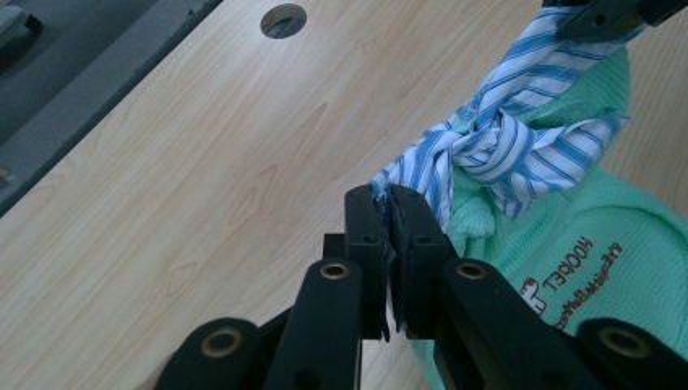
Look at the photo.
Say whether the green cloth at pixel (x=617, y=268) is located less than 38 cm from the camera that shot this. Yep.
Say whether the point at (x=153, y=260) is located less than 50 cm from the camera that shot this. Yep.
Say whether the point at (x=185, y=67) is located less than 70 cm from the camera that shot this. Yep.
Say whether the point at (x=435, y=335) is located less than 5.5 cm from the camera that shot this. Nope.
Say whether the point at (x=461, y=333) is located less than 3 cm from the camera that shot this. Nope.
